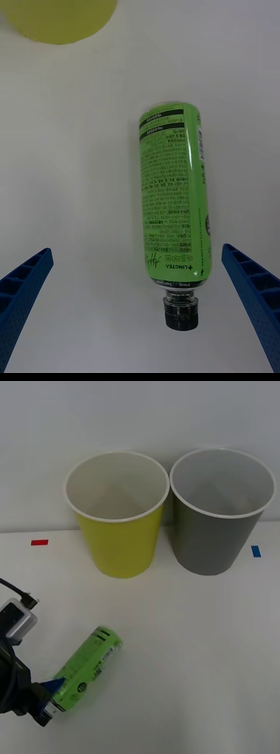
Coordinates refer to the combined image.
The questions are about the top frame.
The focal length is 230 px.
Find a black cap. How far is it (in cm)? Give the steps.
Location: (181, 311)
Endpoints: (165, 314), (197, 314)
Size in the image = 197 - 165 = 32 px
Real size ≈ 2.9 cm
Distance = focal length × real size / size in the image = 230 × 2.9 / 32 = 20.8 cm
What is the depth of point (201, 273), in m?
0.19
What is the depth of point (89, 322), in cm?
23.9
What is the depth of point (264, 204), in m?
0.25
